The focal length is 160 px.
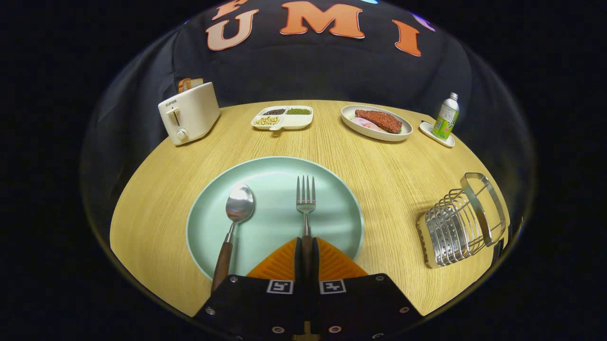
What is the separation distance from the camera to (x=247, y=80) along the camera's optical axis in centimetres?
53.4

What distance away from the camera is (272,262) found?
0.093 metres

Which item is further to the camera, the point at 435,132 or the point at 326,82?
the point at 326,82

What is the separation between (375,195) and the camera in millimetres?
204

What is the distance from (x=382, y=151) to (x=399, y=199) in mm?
137

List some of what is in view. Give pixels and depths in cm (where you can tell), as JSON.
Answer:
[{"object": "wire cutlery holder", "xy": [457, 225]}, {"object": "fork", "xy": [307, 203], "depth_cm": 18.0}, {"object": "cream toaster", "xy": [188, 113], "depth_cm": 26.5}, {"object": "spoon", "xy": [236, 218], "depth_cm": 16.5}, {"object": "pale green plate", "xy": [275, 170], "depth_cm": 22.6}, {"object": "small bottle", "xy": [446, 116]}]

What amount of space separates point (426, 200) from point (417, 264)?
118mm

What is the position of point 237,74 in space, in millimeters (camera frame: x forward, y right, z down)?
(505, -319, -539)

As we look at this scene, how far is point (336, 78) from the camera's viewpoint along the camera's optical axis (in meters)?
0.526

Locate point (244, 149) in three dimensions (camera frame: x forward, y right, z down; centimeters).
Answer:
(29.2, -12.6, -6.3)

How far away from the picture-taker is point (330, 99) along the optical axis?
605mm

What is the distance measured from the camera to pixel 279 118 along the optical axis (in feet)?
1.224

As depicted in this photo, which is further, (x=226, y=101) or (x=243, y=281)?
(x=226, y=101)

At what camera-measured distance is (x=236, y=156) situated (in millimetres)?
277

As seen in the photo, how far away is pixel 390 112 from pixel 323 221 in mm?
436

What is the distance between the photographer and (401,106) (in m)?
0.599

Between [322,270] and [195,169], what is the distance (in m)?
0.294

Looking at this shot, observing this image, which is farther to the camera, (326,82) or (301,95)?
(301,95)
